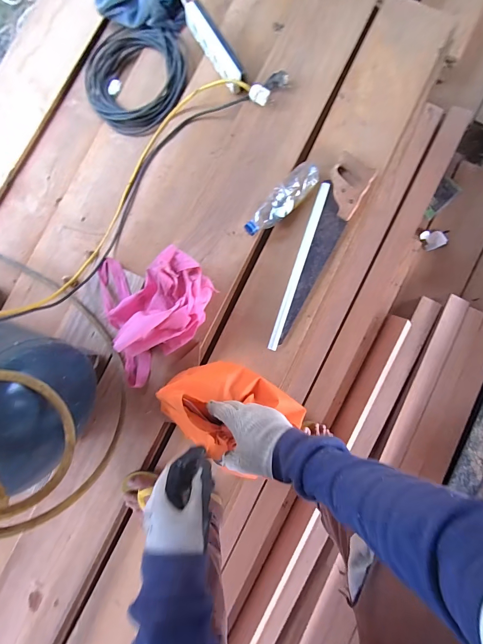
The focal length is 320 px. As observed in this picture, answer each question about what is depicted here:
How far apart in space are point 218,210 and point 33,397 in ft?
1.91

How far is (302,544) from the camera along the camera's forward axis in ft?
3.39

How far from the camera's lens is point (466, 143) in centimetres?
180.9

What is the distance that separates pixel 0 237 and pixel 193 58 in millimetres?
764

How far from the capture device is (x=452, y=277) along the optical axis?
109.4 centimetres

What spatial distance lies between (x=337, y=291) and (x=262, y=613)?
103.8 cm

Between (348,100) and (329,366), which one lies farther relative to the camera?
(329,366)

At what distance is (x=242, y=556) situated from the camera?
3.295 feet

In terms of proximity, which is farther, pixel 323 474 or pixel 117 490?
pixel 117 490

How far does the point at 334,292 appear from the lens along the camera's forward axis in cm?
102.0

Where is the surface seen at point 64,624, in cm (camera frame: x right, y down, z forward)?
(-43.5, 74.5, 78.9)

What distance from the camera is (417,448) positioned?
1010 millimetres

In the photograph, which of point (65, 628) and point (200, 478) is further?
point (65, 628)

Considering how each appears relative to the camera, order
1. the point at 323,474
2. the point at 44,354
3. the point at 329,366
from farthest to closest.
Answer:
the point at 329,366 → the point at 44,354 → the point at 323,474

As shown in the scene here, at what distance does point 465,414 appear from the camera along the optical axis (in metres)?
1.00

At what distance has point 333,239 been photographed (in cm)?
79.0

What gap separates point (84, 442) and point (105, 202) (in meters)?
0.64

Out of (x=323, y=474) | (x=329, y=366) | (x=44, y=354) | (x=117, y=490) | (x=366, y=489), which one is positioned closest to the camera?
(x=366, y=489)

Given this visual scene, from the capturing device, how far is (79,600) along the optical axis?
79.3 cm

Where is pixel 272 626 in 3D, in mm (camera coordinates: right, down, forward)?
(97, 954, 1006)

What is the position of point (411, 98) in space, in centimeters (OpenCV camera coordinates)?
(43.2, -56.7, 81.8)

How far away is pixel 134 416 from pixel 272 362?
0.37 m

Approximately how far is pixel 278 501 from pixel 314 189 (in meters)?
0.93
